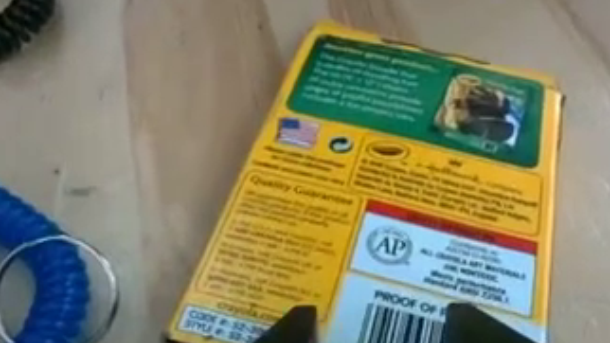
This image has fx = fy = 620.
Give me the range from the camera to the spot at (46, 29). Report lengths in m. It's about 0.185 m away.
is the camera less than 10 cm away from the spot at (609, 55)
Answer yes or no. no
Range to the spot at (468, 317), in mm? That's 96 mm.
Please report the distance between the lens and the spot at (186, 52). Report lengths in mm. I'd say 182 mm.
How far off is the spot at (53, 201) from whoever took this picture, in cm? Its depth is about 14.7 cm.
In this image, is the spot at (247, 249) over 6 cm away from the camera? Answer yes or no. yes
